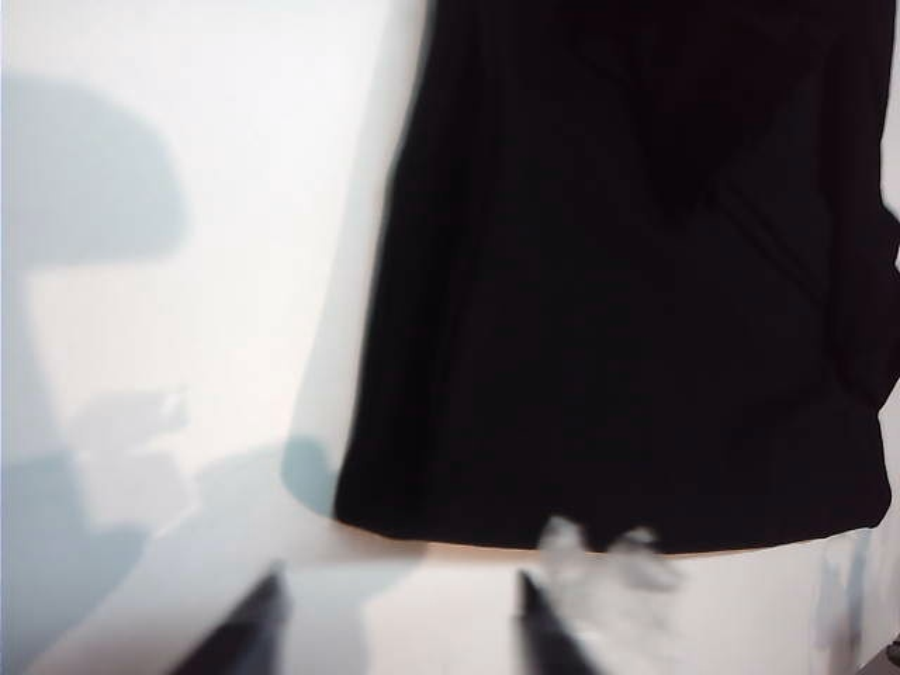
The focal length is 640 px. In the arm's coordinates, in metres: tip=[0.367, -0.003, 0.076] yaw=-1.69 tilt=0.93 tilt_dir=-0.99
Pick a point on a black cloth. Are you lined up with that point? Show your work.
Black cloth: at (633, 324)
Spot straight below the gripper: (248, 532)
Offset right in the image ~ 0.141 m
Offset up in the image ~ 0.050 m
Image right, in the arm's axes = (cos(yaw), sin(yaw)) = (cos(-1.69), sin(-1.69)) = (-0.119, -0.993)
Image up, in the arm's axes = (-sin(yaw), cos(yaw)) = (0.993, -0.119)
Move = offset right * image right + offset up * image up = 0.141 * (-0.119, -0.993) + 0.050 * (0.993, -0.119) = (0.033, -0.146) m
Goal = tip + move = (0.367, -0.003) + (0.033, -0.146) = (0.400, -0.149) m
Length of the move = sqrt(0.033**2 + (-0.146)**2) = 0.150 m
Lined up (within 0.02 m)? 0.150 >= 0.02, so no
